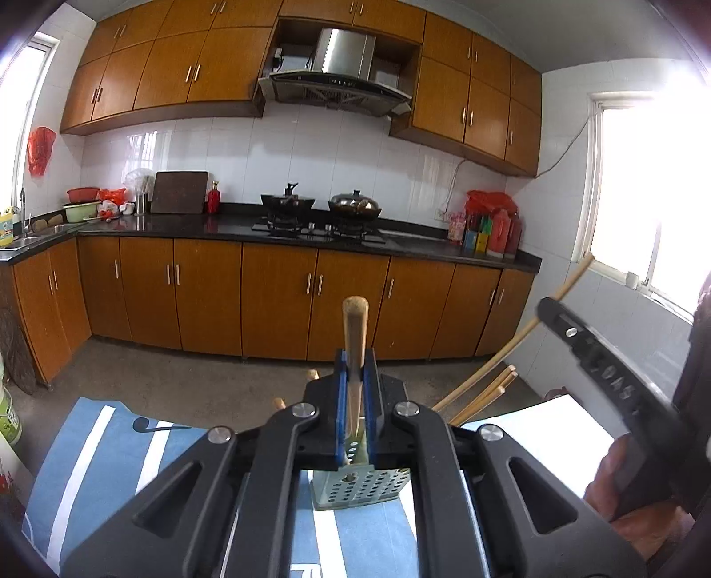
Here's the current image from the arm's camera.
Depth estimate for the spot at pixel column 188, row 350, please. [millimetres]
1397 mm
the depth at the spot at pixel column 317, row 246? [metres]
1.342 m
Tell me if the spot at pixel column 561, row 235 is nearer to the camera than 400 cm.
yes
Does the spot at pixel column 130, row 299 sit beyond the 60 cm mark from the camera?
yes
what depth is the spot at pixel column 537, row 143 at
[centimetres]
156.4 cm
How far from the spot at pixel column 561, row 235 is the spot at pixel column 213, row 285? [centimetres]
221.7 cm
